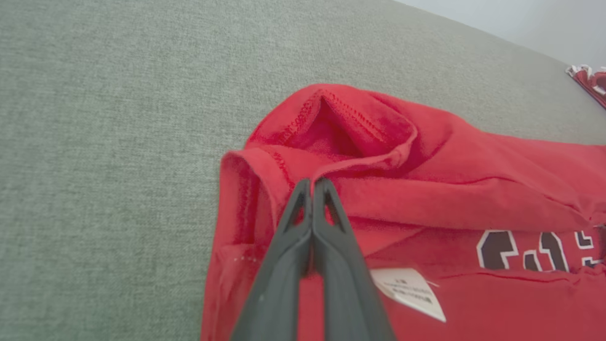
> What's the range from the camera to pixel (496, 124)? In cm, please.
Somewhere near 25.0 cm.
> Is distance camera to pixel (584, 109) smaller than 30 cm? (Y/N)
N
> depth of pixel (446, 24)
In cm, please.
Roughly 37.5 cm.
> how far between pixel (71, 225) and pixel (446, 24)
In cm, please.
My estimate is 43.0 cm.
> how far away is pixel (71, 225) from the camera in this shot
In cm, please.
The camera is 11.4 cm from pixel (71, 225).
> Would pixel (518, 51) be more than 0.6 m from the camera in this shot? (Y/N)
N
